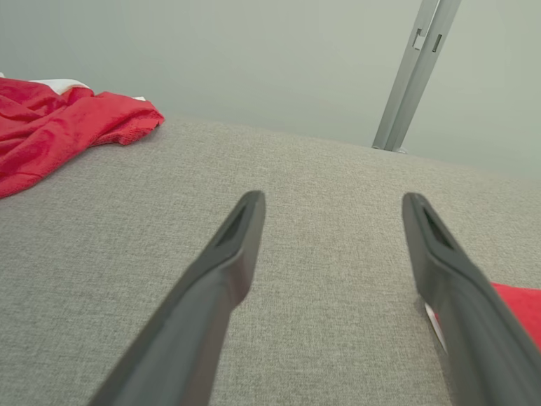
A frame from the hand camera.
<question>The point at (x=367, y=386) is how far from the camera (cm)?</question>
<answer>approximately 19.0 cm</answer>
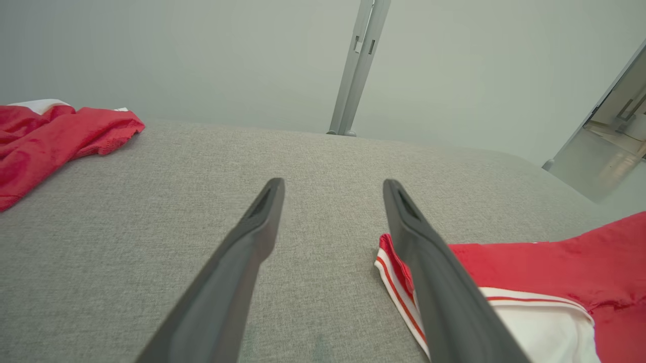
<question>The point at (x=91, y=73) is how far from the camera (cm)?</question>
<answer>approximately 53.0 cm</answer>
